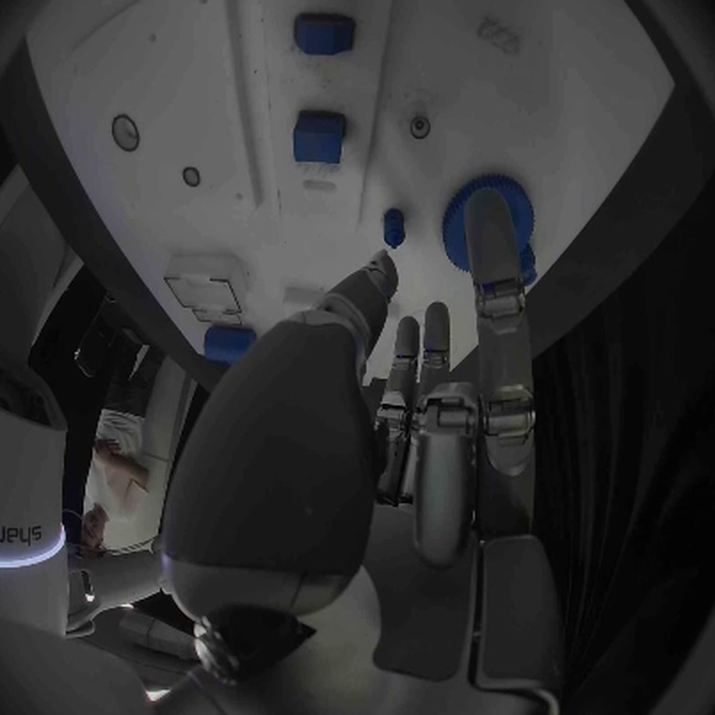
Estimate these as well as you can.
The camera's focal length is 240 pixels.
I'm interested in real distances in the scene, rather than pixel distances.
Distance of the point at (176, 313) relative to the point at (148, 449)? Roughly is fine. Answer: 1865 millimetres.
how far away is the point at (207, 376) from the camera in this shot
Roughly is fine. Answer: 455 millimetres.
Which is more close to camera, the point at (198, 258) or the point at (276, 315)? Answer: The point at (198, 258).
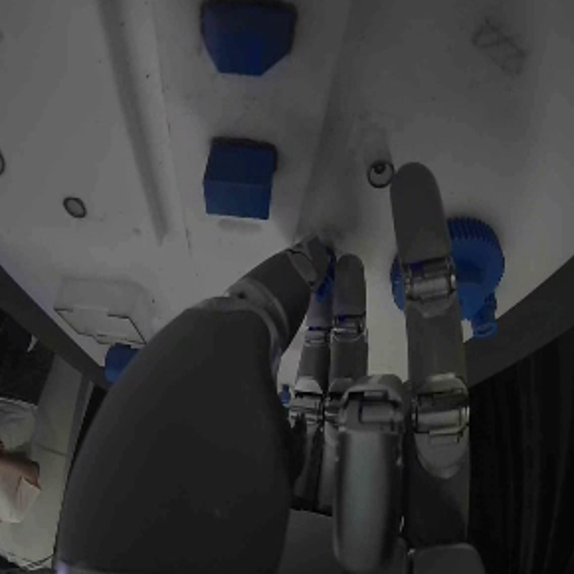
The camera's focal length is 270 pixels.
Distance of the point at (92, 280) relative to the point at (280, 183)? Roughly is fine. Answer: 153 millimetres.
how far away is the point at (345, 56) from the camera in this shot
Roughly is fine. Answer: 74 millimetres.
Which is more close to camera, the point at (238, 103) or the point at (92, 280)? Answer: The point at (238, 103).
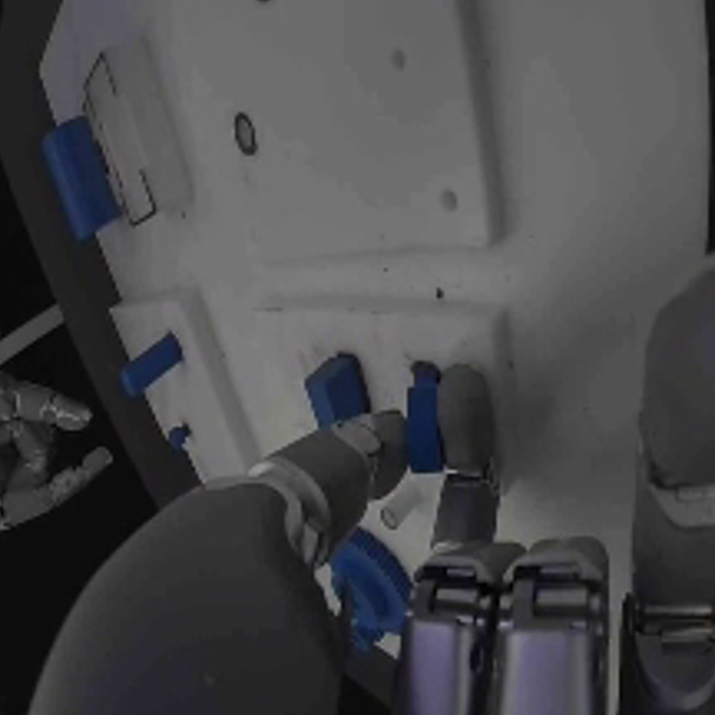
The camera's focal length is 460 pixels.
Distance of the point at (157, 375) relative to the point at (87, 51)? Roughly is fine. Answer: 174 millimetres.
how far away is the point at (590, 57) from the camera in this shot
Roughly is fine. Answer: 88 millimetres.
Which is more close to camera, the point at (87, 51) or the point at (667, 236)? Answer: The point at (667, 236).
